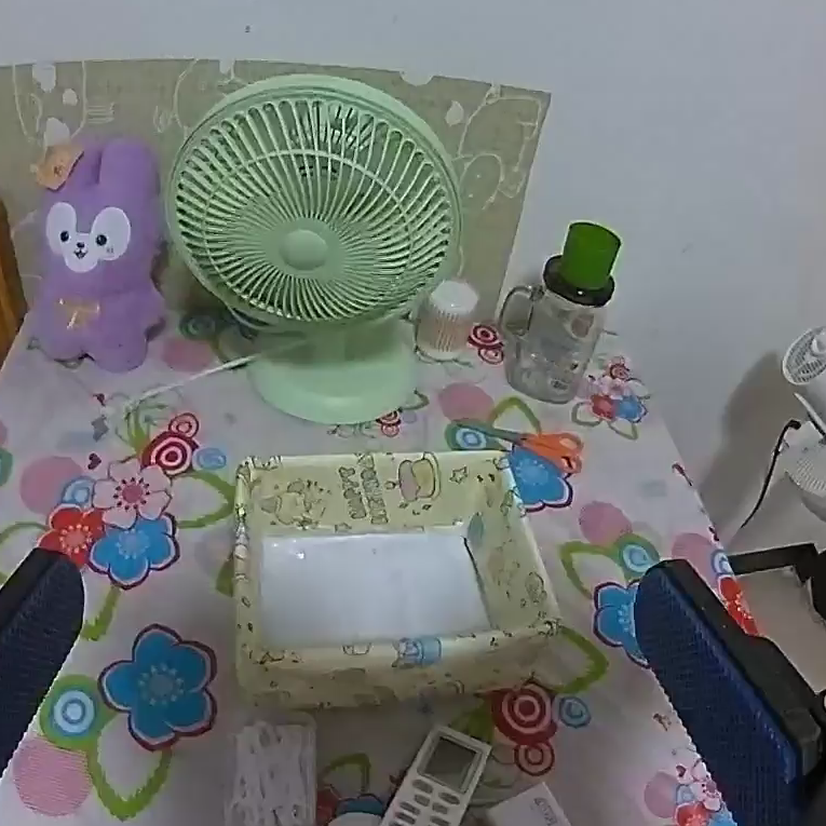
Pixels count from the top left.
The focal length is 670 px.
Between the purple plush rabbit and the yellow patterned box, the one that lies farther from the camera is the purple plush rabbit.
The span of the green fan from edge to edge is 0.214 m.
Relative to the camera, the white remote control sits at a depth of 0.325 m.
